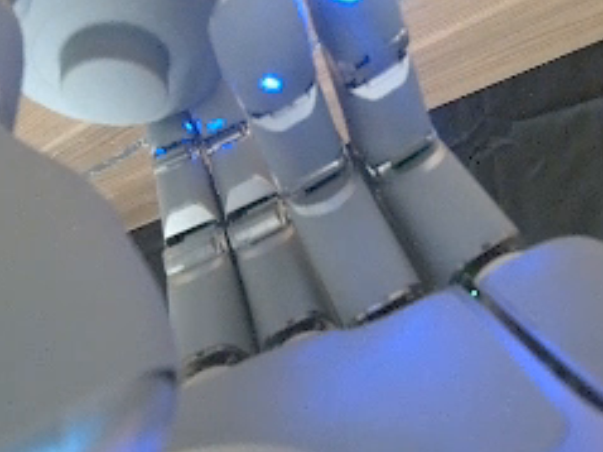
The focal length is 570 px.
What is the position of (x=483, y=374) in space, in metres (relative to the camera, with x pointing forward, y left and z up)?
(0.067, -0.021, -0.016)

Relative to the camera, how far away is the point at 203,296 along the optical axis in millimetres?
123

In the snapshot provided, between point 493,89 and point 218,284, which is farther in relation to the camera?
point 493,89

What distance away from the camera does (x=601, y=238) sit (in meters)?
0.564

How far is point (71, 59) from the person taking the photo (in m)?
0.126

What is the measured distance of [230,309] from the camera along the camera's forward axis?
120 mm

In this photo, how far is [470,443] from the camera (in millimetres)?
62

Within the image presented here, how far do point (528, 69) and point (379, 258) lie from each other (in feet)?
1.904

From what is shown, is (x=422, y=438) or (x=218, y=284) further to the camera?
(x=218, y=284)

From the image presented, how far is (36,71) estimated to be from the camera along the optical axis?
129 mm

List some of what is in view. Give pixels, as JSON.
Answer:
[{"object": "ring", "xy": [117, 21]}]

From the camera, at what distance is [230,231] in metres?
0.134

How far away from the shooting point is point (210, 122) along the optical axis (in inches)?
5.96

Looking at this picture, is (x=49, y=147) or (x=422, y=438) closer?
(x=422, y=438)

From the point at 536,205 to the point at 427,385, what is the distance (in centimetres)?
58.4

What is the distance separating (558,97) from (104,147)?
489 mm

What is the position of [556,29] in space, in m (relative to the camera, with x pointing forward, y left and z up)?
(0.522, -0.235, 0.167)

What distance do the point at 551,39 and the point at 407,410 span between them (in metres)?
0.559
